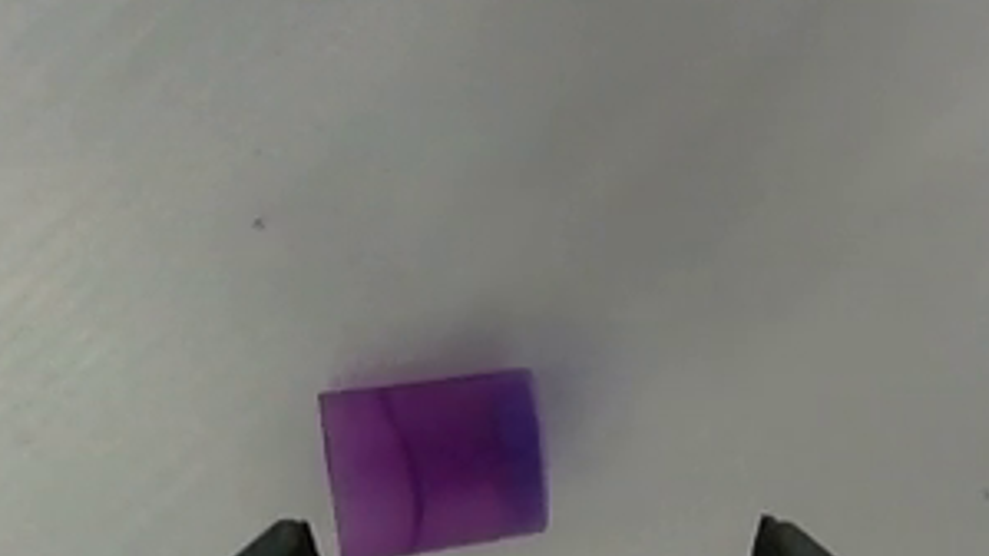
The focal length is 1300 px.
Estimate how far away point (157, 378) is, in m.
0.181
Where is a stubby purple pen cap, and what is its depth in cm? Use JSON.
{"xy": [438, 458], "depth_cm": 18.3}
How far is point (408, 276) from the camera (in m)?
0.182
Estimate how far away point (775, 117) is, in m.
0.185
